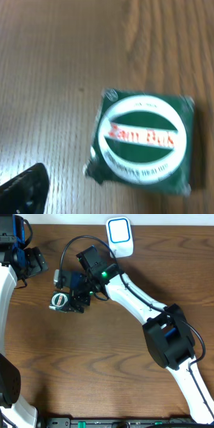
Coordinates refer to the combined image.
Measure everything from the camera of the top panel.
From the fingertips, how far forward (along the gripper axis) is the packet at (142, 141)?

1.2in

